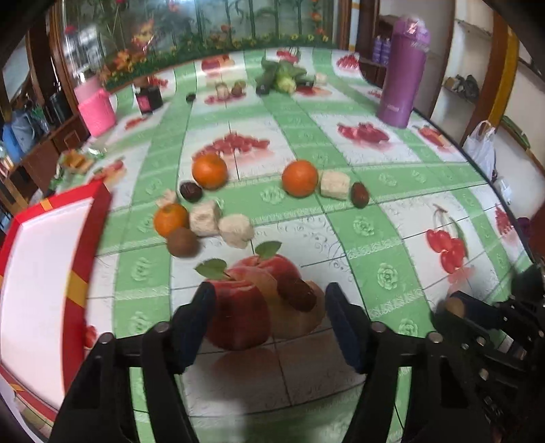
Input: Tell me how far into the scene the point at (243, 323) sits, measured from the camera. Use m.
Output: 0.127
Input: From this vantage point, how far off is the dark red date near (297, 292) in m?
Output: 0.134
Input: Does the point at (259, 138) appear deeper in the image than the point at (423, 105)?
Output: no
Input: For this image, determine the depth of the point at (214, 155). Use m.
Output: 0.186
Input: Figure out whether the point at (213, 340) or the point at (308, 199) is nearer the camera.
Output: point at (213, 340)
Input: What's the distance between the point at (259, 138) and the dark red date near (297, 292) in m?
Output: 0.196
